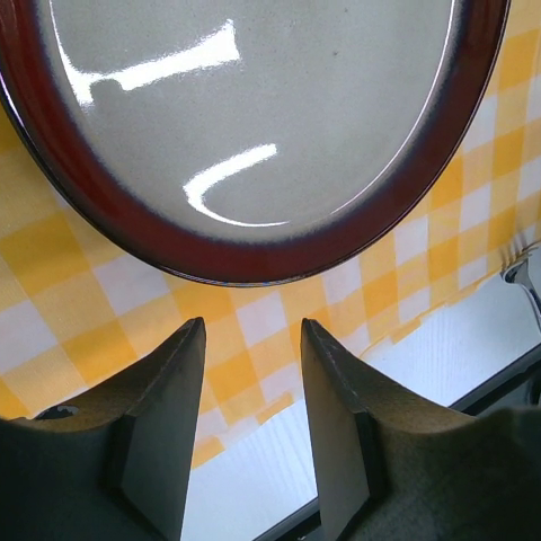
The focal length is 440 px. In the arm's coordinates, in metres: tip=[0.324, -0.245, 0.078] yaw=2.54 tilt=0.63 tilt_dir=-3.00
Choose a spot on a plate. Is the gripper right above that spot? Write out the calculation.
Plate: at (232, 254)
Spot straight below the gripper: (209, 283)
Error right in the image: about 0.013 m
Error up in the image: about 0.007 m
Image right, in the arm's axes = (cos(yaw), sin(yaw)) = (cos(2.54), sin(2.54)) = (-0.824, 0.566)
Image up, in the arm's axes = (-sin(yaw), cos(yaw)) = (-0.566, -0.824)
Move = error right * image right + error up * image up = 0.013 * (-0.824, 0.566) + 0.007 * (-0.566, -0.824) = (-0.015, 0.002) m
New position = tip + move = (0.324, -0.245) + (-0.015, 0.002) = (0.309, -0.243) m
Distance to move = sqrt((-0.015)^2 + 0.002^2) = 0.015 m
Lined up (within 0.02 m)? 0.015 < 0.02, so yes
